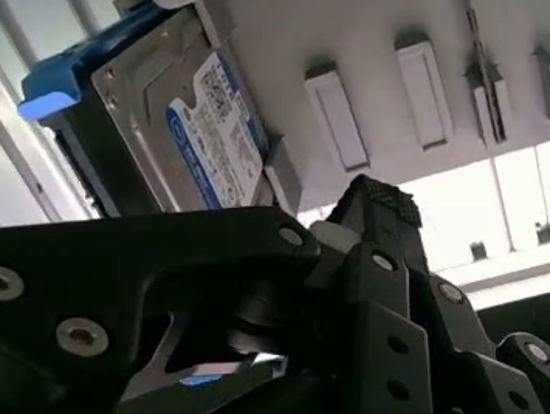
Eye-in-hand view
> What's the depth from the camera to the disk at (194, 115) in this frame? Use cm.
24.1 cm
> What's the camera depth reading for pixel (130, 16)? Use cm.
24.9 cm
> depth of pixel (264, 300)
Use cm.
10.8 cm
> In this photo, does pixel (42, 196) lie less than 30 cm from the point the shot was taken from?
No
